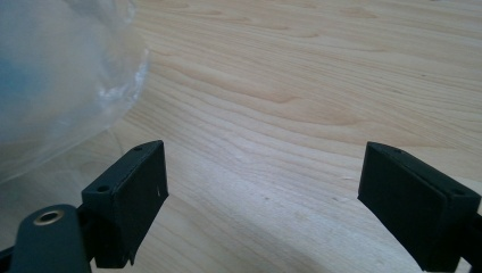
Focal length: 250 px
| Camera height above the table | 5.6 inches |
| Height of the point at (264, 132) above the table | 0.0 inches |
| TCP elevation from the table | 1.8 inches |
